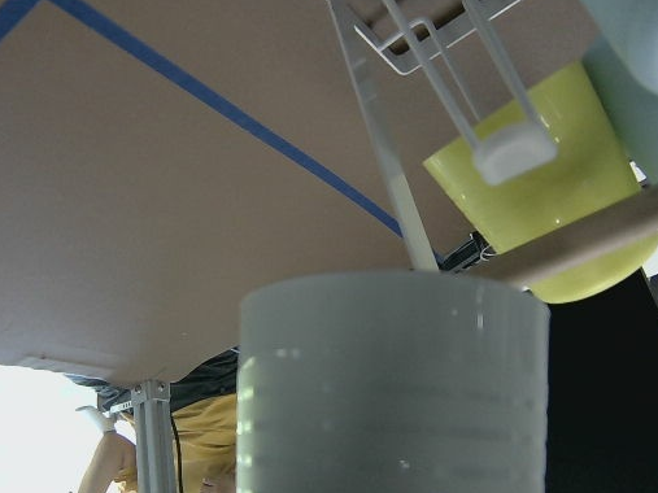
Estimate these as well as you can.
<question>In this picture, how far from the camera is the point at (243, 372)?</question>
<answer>It's 13.0 centimetres away.</answer>
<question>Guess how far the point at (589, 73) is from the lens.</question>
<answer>Somewhere near 23.9 centimetres.</answer>
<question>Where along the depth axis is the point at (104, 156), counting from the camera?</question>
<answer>I'd say 36.2 centimetres.</answer>
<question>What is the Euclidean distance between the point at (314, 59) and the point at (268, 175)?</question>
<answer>Roughly 10.7 centimetres.</answer>
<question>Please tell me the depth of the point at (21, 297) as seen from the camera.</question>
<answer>Looks like 48.6 centimetres.</answer>
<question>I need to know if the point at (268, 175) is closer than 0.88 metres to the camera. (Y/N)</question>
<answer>Y.</answer>
